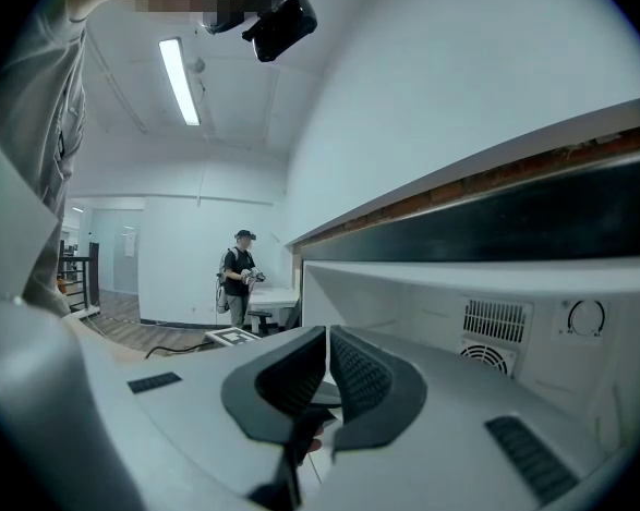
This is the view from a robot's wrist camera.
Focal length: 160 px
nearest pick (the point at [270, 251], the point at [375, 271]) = point at [375, 271]
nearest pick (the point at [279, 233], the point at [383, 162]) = point at [383, 162]
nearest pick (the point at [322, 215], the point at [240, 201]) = point at [322, 215]
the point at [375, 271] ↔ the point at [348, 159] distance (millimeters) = 784
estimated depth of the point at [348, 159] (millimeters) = 708
